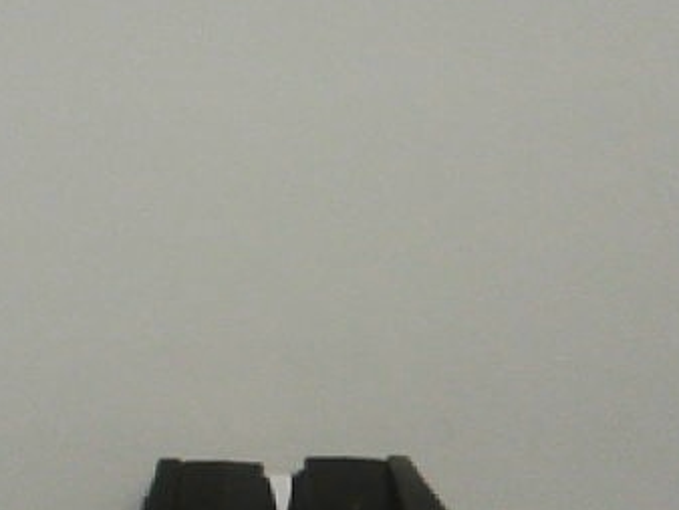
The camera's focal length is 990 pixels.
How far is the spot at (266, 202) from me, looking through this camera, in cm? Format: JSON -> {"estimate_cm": 81.5}
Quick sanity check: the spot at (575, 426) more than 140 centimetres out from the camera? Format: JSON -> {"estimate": false}
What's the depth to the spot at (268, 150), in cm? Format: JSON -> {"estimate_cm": 81.0}
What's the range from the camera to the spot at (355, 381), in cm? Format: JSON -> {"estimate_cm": 83.8}
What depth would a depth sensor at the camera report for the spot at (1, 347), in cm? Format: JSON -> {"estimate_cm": 82.9}
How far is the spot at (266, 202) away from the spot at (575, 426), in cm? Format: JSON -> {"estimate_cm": 31.7}
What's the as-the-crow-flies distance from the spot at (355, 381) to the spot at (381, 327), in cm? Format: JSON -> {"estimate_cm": 5.1}
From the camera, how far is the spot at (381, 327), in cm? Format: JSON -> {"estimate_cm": 83.1}
